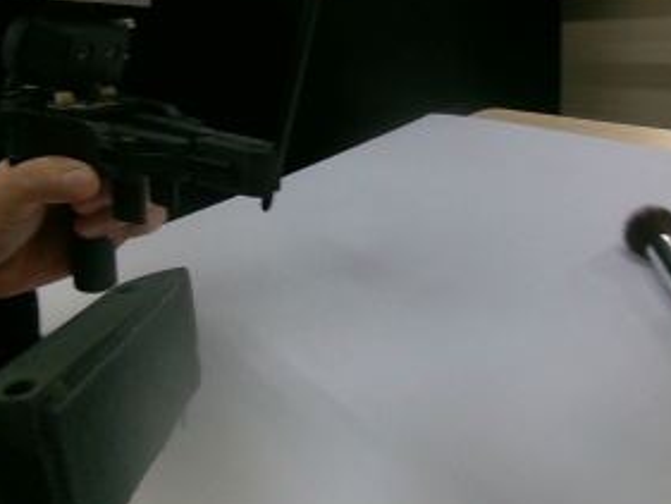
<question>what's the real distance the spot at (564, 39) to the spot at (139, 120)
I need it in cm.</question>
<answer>about 168.8 cm</answer>
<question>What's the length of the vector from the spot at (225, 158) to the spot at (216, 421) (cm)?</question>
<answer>about 13.7 cm</answer>
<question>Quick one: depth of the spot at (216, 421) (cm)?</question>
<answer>about 28.3 cm</answer>
